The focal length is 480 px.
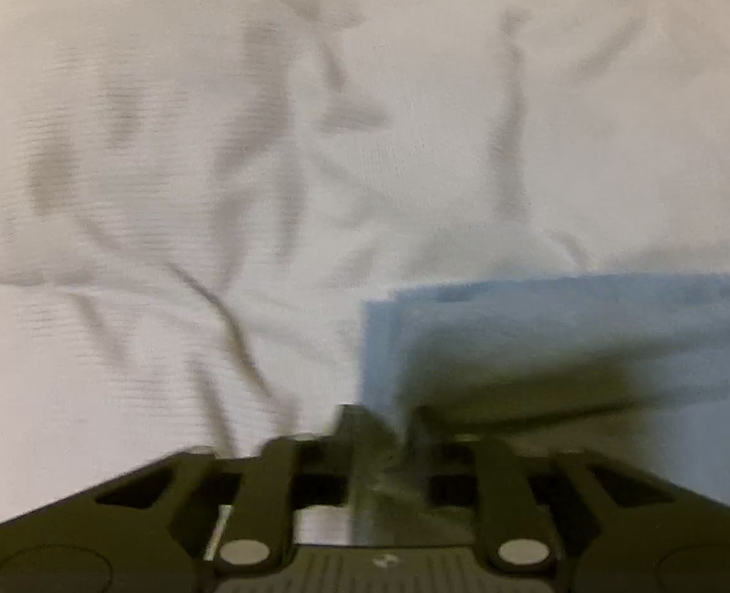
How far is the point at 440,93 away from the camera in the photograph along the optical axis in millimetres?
192

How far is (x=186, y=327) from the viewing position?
172 millimetres

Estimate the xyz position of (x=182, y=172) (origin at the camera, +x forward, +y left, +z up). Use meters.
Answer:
(0.180, 0.074, 0.051)

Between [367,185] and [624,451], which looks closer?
[624,451]

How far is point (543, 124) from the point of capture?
7.42 inches

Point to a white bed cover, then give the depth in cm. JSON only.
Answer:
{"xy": [203, 150], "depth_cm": 18.1}

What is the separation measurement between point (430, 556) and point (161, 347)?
0.14 meters

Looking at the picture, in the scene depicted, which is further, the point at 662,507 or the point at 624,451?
the point at 624,451

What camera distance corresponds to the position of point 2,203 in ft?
0.58

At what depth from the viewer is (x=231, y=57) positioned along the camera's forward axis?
0.18 metres

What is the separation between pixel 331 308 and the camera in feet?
0.57

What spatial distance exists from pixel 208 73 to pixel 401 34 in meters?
0.09

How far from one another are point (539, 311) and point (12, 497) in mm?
237

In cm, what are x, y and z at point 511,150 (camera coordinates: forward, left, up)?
(18.6, -6.0, 6.1)

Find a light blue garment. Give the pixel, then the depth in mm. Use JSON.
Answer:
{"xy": [681, 405], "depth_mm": 146}

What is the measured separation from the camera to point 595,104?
0.19m

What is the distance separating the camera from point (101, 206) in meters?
0.18

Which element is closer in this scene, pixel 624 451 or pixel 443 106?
pixel 624 451

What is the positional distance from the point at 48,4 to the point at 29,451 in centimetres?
21.9
